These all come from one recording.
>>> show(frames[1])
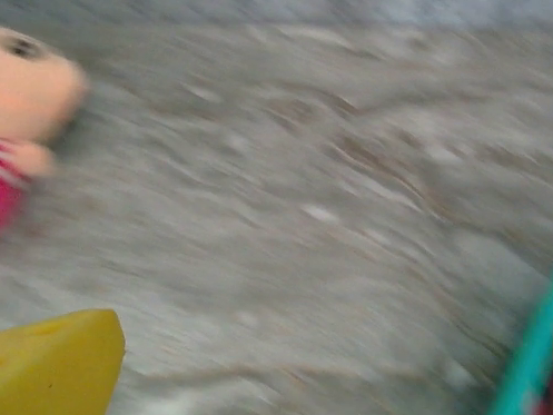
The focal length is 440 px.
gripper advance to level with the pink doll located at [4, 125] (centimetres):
23.8
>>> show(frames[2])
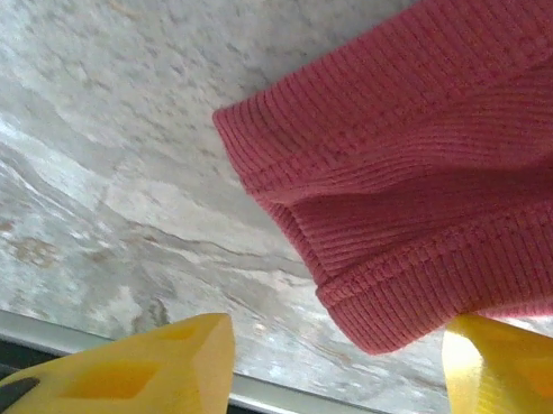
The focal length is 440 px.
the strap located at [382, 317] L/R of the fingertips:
right
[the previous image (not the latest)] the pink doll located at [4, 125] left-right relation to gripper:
left
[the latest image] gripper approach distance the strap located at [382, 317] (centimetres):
0.8
